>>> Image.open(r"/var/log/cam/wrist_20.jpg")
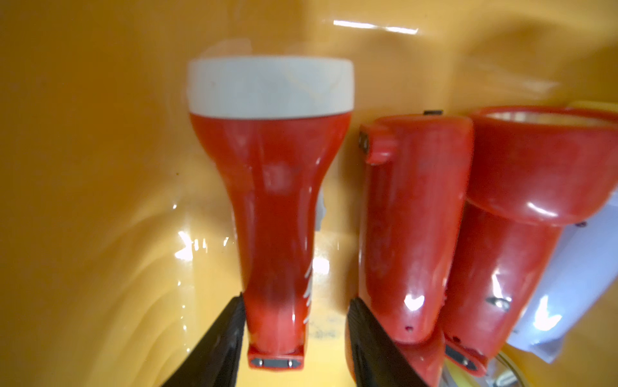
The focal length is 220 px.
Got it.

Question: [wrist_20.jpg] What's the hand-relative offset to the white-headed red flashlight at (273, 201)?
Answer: 0.8 cm to the left; 5.3 cm up; 0.3 cm back

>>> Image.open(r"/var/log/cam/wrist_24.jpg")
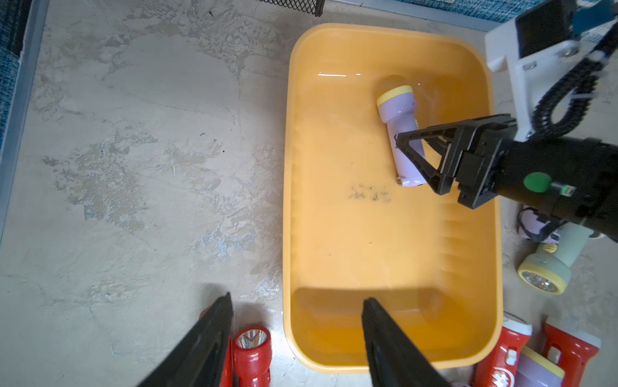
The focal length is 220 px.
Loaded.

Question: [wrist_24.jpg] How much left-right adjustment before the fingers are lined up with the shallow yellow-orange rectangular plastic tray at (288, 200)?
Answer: 1.2 cm to the left

